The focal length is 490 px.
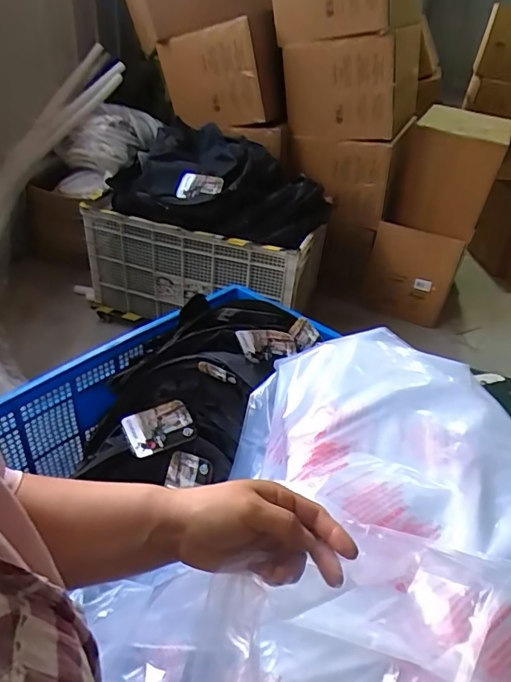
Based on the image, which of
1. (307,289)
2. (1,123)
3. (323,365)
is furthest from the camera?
(307,289)

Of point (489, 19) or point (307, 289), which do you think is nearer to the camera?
point (489, 19)

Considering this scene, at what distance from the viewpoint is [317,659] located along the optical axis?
63.1cm

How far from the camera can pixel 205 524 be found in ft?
1.263

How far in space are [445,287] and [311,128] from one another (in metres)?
1.184

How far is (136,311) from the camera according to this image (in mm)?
2124

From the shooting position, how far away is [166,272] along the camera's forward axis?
1928 mm

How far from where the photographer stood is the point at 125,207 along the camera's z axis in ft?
5.535

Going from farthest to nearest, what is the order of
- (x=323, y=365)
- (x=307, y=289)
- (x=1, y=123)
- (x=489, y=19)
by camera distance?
(x=307, y=289) > (x=1, y=123) > (x=489, y=19) > (x=323, y=365)

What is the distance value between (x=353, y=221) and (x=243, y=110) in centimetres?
83.4

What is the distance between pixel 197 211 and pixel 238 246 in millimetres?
217

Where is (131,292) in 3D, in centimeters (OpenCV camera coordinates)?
(-51.0, -20.1, 203.3)

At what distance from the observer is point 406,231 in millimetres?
2310

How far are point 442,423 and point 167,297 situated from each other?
4.349 feet

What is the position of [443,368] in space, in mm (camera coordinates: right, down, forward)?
(428, 64, 1125)

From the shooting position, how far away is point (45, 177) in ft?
6.033

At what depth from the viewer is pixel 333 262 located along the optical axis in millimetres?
2435

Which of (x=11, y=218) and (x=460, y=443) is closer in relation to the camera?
(x=460, y=443)

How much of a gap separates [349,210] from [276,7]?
86.5cm

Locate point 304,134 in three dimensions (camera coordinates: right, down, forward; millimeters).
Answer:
(183, -765, 1824)

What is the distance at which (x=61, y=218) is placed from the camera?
1895mm

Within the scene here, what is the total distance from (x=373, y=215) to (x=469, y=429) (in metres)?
1.512
